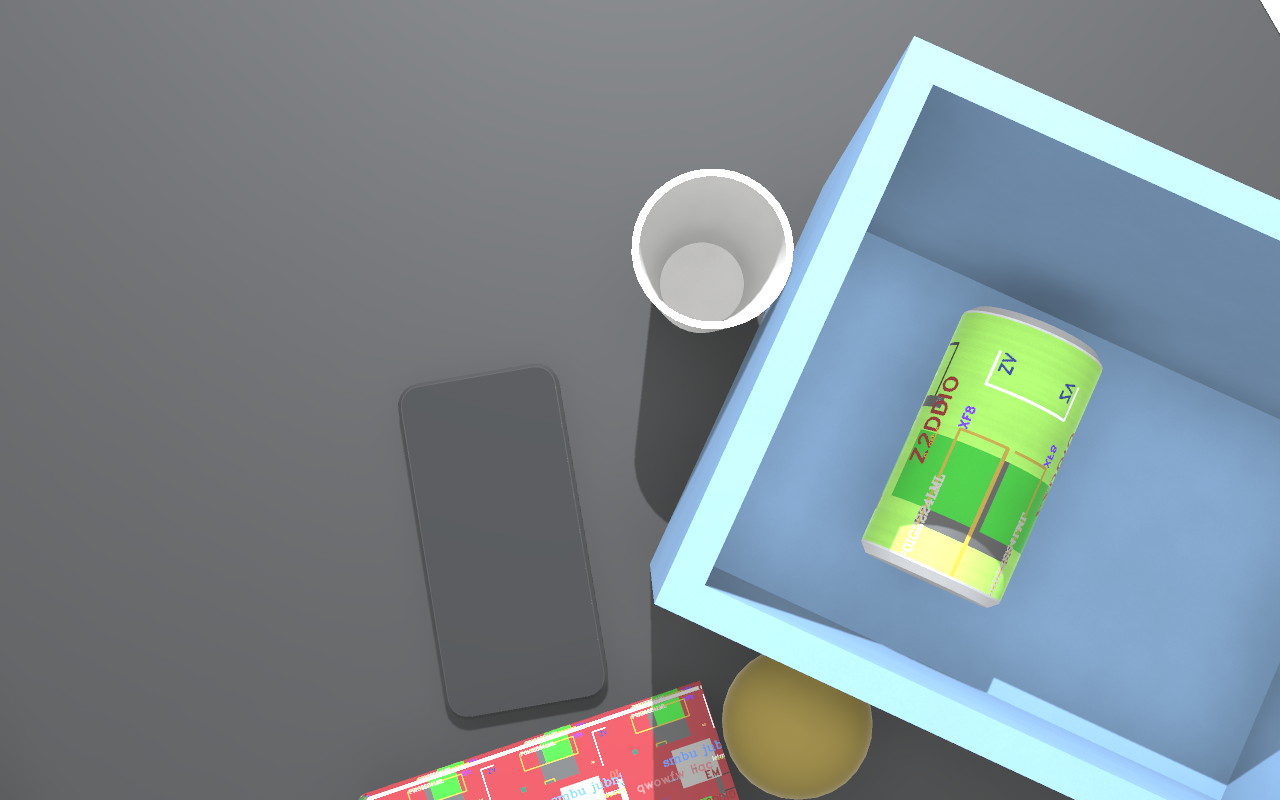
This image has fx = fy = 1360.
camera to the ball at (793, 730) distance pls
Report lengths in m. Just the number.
0.576
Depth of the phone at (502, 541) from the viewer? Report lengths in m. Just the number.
0.639
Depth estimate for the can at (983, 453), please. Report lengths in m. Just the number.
0.581
